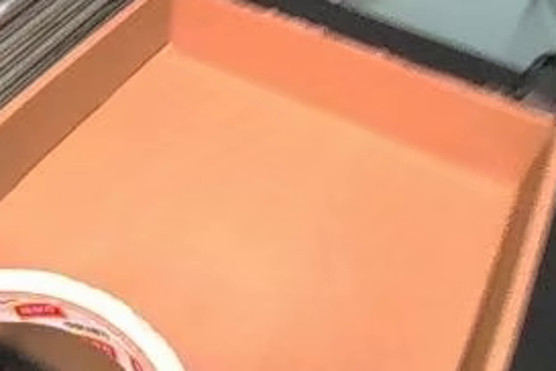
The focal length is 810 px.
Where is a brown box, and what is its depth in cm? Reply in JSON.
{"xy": [314, 208], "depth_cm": 34.6}
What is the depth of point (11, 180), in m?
0.333
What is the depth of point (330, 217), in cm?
34.3
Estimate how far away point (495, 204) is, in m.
0.358
